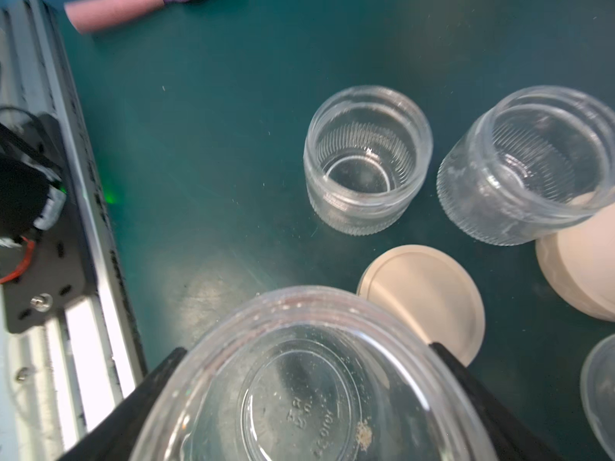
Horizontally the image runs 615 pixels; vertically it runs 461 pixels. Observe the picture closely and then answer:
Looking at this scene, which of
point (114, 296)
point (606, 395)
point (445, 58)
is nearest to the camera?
point (606, 395)

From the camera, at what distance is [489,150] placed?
158mm

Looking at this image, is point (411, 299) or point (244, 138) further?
point (244, 138)

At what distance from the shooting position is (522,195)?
0.150 meters

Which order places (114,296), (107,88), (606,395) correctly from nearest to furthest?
(606,395) < (114,296) < (107,88)

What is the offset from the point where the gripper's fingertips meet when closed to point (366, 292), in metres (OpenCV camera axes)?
(0.043, -0.006, 0.083)

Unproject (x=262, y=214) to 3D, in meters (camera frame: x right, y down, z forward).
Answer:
(-0.039, -0.014, 0.223)

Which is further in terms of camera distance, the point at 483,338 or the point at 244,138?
the point at 244,138

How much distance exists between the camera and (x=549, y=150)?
0.173 metres

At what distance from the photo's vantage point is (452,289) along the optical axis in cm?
18.0

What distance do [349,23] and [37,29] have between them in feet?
1.293

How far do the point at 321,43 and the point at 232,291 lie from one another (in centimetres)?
25.1

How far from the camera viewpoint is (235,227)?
22.2 centimetres

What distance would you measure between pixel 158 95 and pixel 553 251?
0.371m

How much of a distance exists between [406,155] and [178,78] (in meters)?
0.252

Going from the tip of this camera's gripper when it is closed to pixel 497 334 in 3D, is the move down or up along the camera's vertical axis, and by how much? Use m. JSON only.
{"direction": "down", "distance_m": 0.022}

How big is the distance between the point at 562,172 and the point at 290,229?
0.188m

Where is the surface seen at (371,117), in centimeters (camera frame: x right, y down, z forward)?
(4.5, -7.4, 17.8)

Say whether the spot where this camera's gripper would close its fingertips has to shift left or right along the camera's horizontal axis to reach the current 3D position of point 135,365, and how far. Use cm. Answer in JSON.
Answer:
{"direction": "left", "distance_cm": 12.9}

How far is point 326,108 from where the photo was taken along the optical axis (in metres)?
0.172

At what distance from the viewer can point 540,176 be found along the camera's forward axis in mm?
181

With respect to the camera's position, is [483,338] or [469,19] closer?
[483,338]

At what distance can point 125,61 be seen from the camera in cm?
28.1

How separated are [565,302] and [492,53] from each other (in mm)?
215

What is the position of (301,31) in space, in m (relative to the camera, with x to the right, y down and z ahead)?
(-0.007, -0.205, 0.274)

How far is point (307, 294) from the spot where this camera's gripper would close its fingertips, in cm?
3.0

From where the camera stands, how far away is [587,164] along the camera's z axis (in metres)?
0.160
